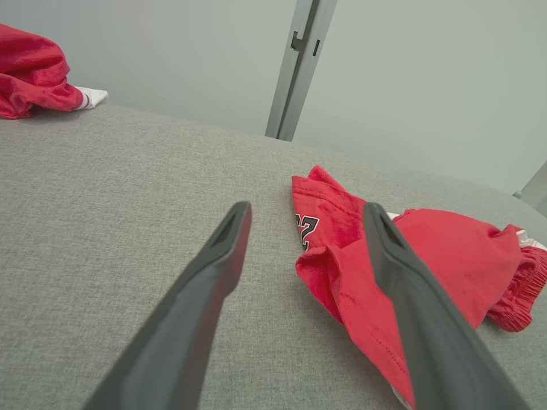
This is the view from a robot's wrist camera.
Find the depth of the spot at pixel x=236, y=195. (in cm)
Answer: Around 28.4 centimeters.
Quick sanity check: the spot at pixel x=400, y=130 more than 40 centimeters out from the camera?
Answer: yes
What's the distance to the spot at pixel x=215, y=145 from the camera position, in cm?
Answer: It's about 36.3 centimeters away.
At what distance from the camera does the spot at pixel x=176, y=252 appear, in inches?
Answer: Close to 8.5 inches.
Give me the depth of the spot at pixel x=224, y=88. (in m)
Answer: Roughly 0.659 meters from the viewpoint.
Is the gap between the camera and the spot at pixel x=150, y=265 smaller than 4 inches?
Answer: no
